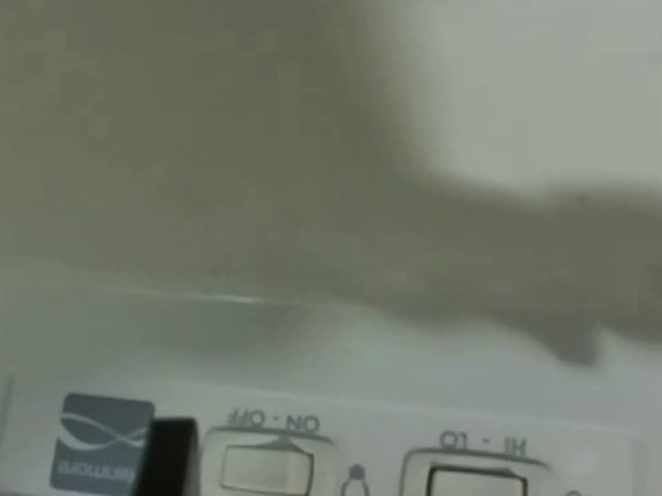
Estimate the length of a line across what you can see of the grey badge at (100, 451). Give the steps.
Actual span ≈ 2.3 cm
Opposite edges: (94, 494), (108, 397)
Span in pixels = sqrt((108 - 94)^2 + (494 - 397)^2) = 98 px
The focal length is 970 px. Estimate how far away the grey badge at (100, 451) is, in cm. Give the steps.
Depth = focal length * actual span / span in pixels = 970 * 2.3 / 98 = 22.8 cm
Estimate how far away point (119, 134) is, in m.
0.193
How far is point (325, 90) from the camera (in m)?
0.175
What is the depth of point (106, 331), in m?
0.232
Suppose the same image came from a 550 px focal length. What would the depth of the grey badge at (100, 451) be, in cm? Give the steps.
Depth = focal length * actual span / span in pixels = 550 * 2.3 / 98 = 12.9 cm
